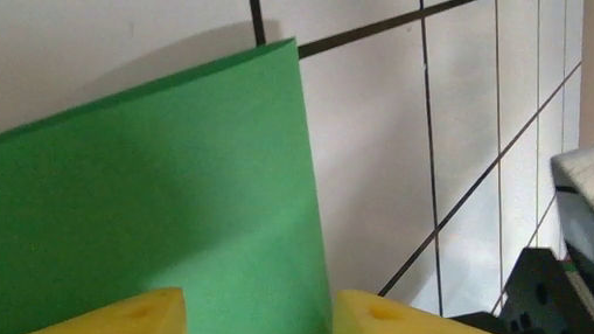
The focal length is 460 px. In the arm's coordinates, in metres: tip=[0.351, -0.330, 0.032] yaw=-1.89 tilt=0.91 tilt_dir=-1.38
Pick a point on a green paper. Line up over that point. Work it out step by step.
Green paper: pixel (174, 181)
Where the gripper would land: (196, 287)
Error right in the picture ≈ -0.007 m
Error up in the picture ≈ 0.025 m
Picture right, in the arm's axes = (cos(yaw), sin(yaw)) = (cos(-1.89), sin(-1.89)) = (-0.314, -0.949)
Picture up, in the arm's axes = (-sin(yaw), cos(yaw)) = (0.949, -0.314)
Move = error right × picture right + error up × picture up = -0.007 × (-0.314, -0.949) + 0.025 × (0.949, -0.314) = (0.026, -0.001) m
New position = tip + move = (0.351, -0.330) + (0.026, -0.001) = (0.377, -0.331) m
Length of the move = √(0.026² + (-0.001)²) = 0.026 m
Lined up before moving (within 0.02 m)? 0.026 ≥ 0.02, so no
